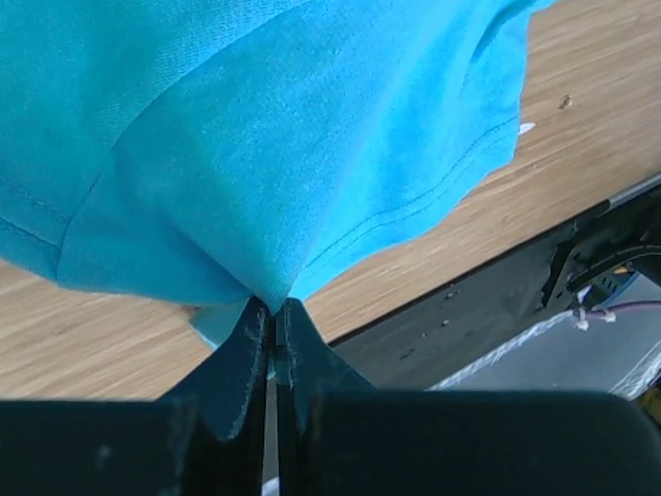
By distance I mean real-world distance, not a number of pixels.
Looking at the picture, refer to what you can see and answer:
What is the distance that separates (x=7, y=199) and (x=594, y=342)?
1.854 ft

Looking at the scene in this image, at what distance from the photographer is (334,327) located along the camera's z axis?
0.962ft

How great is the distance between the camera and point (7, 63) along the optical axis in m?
0.130

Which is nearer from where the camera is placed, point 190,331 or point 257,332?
point 257,332

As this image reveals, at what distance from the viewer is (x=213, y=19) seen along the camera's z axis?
0.489 feet

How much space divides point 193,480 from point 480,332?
15.01 inches

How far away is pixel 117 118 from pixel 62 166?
0.78 inches

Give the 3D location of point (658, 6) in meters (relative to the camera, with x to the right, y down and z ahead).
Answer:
(0.154, -0.114, 0.272)

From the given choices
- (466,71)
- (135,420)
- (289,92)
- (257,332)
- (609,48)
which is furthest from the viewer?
(609,48)

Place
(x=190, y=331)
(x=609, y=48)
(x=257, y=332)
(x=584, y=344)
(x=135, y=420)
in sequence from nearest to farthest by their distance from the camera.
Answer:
1. (x=135, y=420)
2. (x=257, y=332)
3. (x=190, y=331)
4. (x=609, y=48)
5. (x=584, y=344)

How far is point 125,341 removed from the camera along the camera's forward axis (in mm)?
213

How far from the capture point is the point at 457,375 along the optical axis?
0.426 meters

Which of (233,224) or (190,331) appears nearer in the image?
(233,224)

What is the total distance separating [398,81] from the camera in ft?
0.613

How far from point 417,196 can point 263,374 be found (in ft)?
0.454

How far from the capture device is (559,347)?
0.524 metres

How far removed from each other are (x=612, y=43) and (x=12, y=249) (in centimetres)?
26.9

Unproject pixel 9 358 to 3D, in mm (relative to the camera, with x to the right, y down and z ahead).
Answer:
(-110, 38, 186)

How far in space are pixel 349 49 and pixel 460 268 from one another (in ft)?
0.618

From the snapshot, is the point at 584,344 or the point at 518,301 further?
the point at 584,344

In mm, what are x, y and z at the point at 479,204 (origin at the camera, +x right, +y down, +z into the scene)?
(76, -22, 296)

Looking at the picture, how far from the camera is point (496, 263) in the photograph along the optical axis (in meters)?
0.347

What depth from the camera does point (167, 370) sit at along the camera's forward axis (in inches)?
9.39
